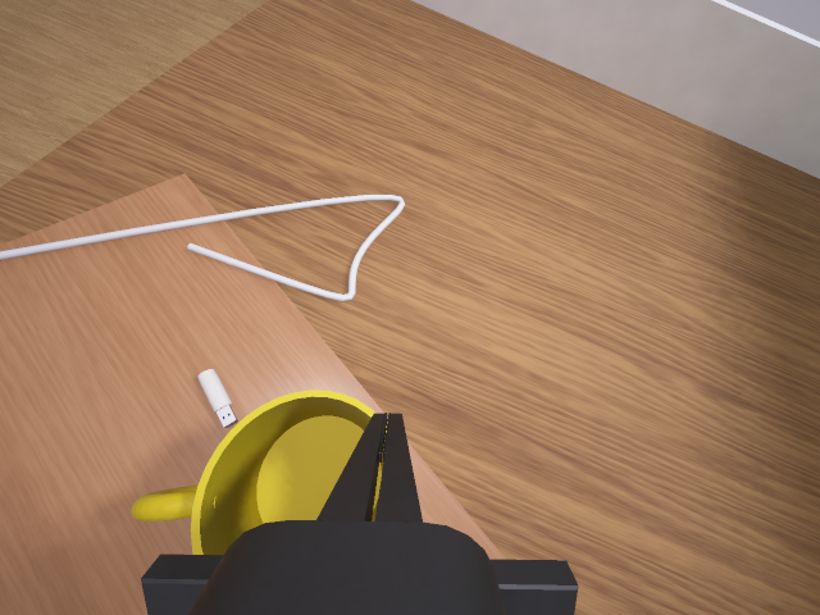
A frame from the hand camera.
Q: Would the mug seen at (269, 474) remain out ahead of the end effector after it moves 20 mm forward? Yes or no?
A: yes
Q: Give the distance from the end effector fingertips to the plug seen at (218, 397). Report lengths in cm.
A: 13.5 cm from the fingertips.
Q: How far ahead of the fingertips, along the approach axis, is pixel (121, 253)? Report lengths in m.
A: Approx. 0.121 m.
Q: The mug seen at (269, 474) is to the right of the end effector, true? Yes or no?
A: no
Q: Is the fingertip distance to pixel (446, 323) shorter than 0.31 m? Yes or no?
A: yes
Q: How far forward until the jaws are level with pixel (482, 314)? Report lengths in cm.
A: 15.0 cm in the pointing direction.
